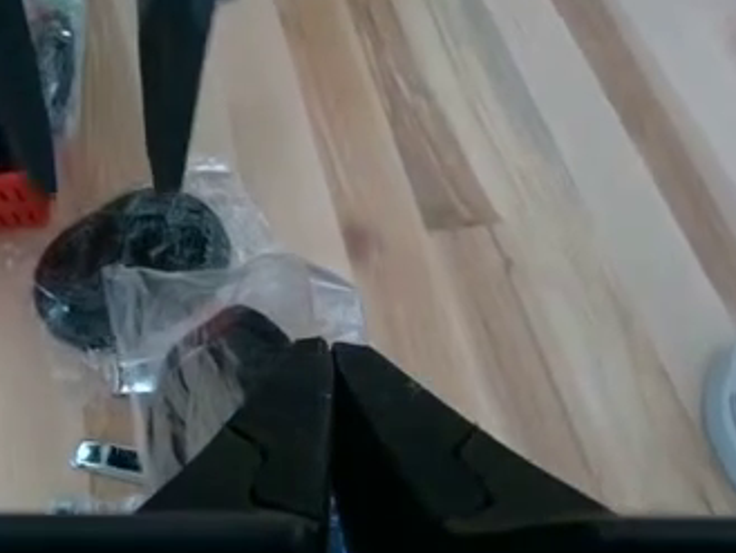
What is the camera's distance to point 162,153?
0.515ft

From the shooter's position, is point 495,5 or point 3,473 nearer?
point 3,473

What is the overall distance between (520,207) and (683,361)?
0.105 meters

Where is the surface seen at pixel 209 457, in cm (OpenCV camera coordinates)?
(-1.5, 1.7, 6.8)

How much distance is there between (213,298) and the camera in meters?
0.335

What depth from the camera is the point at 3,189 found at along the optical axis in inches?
11.92

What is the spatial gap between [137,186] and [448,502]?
334mm

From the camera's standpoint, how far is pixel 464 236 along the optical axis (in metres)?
0.380

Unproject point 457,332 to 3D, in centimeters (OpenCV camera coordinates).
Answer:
(4.0, 2.6, 35.3)

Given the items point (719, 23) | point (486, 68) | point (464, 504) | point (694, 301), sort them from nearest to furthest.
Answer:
point (464, 504) → point (694, 301) → point (486, 68) → point (719, 23)

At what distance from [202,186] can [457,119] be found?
0.491ft

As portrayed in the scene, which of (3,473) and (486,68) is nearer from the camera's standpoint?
(3,473)

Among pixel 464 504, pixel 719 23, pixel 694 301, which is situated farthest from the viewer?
pixel 719 23

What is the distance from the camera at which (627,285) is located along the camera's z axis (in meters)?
0.380

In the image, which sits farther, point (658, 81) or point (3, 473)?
point (658, 81)

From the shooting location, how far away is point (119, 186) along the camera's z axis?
364 mm

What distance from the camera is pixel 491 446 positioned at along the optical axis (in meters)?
0.074

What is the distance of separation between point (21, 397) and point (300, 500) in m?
0.287

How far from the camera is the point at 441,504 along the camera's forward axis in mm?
63

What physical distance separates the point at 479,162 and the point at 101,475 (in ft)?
0.820

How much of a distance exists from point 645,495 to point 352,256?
16.5cm

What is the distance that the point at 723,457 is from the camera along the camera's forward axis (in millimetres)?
335

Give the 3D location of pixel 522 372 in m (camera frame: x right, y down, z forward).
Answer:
(0.069, 0.044, 0.349)
